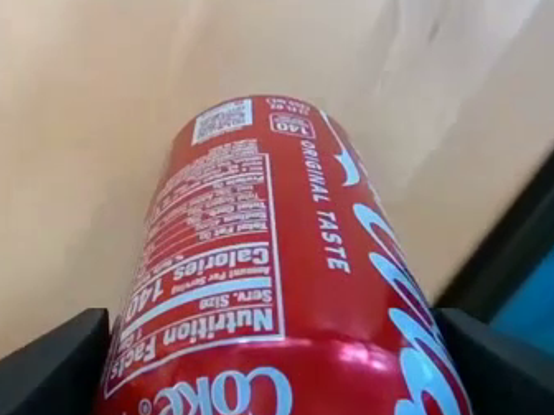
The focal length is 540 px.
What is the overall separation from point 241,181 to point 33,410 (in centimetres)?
5.5

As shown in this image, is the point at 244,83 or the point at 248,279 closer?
the point at 248,279

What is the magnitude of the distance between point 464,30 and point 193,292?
15.4cm

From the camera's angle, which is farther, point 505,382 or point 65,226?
point 65,226

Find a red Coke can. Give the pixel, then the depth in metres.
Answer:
(287, 351), 0.065 metres

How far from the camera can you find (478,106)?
8.03 inches

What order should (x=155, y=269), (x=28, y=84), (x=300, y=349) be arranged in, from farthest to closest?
(x=28, y=84) > (x=155, y=269) > (x=300, y=349)

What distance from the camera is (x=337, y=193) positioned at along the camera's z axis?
103 millimetres

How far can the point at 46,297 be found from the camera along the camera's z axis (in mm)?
174

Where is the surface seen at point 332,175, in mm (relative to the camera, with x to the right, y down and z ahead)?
(10, -6, 109)

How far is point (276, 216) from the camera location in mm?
91

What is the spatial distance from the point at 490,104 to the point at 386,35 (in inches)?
1.96

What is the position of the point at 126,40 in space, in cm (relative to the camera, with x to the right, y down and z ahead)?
(-4.5, -4.9, 15.7)

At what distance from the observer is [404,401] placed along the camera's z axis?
0.217ft

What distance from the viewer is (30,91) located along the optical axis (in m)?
0.152

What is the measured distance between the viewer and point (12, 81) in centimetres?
14.9

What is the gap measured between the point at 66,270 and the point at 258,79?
0.294 ft

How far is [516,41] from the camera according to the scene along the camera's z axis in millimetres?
200
